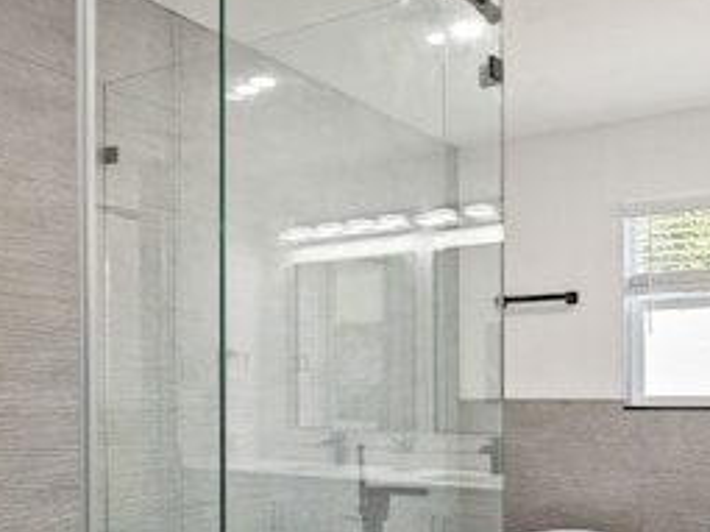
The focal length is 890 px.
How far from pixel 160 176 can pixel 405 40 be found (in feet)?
2.35

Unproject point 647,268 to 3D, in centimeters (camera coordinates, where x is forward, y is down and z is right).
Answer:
(400, 2, 134)

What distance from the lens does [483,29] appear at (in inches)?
83.6

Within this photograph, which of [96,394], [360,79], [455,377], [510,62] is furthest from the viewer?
[510,62]

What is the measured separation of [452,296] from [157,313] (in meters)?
0.85

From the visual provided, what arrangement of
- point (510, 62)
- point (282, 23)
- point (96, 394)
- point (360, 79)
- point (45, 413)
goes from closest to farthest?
point (96, 394)
point (282, 23)
point (360, 79)
point (45, 413)
point (510, 62)

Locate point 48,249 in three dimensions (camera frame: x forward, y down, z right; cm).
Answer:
(258, -3, -84)

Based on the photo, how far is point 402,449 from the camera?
1661 mm

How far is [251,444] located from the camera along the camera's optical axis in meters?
1.23

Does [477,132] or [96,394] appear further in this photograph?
[477,132]

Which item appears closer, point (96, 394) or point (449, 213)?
point (96, 394)

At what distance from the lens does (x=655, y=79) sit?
357 cm

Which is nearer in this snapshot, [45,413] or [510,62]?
[45,413]

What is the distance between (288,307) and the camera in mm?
1337

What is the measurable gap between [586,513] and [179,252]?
10.6 ft

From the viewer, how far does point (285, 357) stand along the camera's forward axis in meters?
1.33

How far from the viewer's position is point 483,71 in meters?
2.11

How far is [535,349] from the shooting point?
4215 millimetres

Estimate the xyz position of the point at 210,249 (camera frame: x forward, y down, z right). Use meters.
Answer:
(1.20, -0.02, -0.19)

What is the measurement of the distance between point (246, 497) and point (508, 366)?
127 inches

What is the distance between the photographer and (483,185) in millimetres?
2066

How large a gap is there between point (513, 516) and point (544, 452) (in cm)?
36

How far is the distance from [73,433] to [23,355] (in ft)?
1.01
